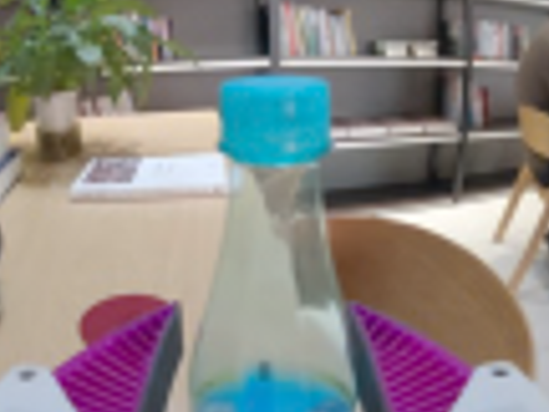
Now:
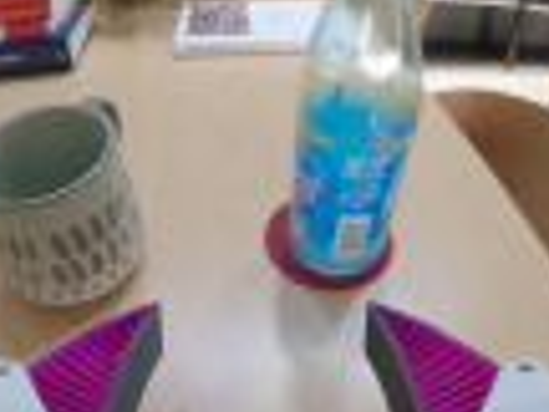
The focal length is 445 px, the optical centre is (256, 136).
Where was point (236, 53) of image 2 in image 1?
[117, 199]
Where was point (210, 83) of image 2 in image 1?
[90, 220]
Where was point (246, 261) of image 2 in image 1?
[65, 331]
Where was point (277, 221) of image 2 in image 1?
[96, 308]
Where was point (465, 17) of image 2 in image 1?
[409, 159]
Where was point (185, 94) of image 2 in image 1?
[68, 226]
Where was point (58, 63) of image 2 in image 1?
out of view
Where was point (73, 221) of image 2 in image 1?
out of view
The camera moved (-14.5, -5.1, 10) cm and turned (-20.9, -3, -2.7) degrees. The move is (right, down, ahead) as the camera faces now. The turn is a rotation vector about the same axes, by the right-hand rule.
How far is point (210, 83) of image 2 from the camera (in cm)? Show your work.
Same point in image 1: (90, 220)
Lens distortion: too large to triangulate
Depth by eye: about 47.5 cm
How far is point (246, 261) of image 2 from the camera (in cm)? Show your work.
Same point in image 1: (65, 331)
Lens distortion: too large to triangulate
Depth by eye: about 27.9 cm
